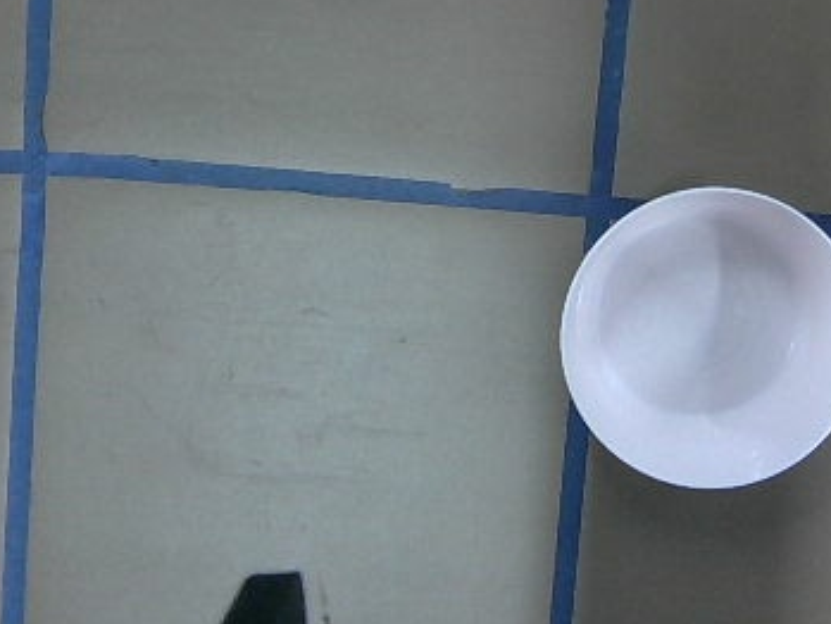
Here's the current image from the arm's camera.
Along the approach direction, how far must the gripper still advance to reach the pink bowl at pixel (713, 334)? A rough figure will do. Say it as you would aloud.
Thirty-one centimetres
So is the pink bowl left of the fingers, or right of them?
Right
